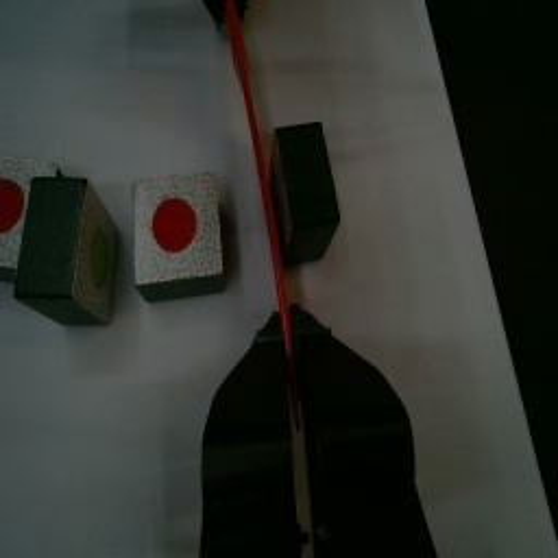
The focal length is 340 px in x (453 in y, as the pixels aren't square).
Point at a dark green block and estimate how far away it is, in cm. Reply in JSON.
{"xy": [68, 243], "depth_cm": 10.7}
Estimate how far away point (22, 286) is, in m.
0.103
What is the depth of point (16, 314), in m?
0.130
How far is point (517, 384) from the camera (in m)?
0.140
